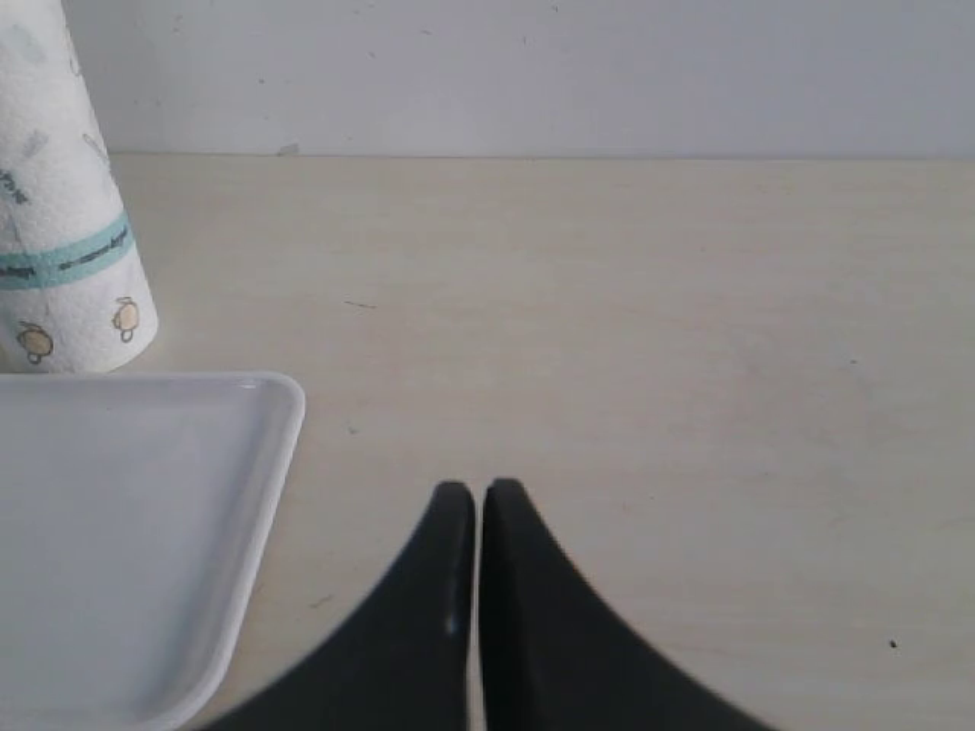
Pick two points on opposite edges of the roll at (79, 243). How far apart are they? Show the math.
True size ~ 16.0 cm
Edges: (79, 63), (79, 370)
Size in the image = 370 - 63 = 307 px
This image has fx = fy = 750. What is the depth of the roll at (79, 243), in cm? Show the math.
Distance from the camera = focal length * true size / size in the image = 750 * 16.0 / 307 = 39.1 cm
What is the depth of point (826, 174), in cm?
62.0
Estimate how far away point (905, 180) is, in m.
0.61
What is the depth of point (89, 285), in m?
0.40
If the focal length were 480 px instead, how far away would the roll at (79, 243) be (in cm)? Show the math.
Distance from the camera = focal length * true size / size in the image = 480 * 16.0 / 307 = 25.0 cm
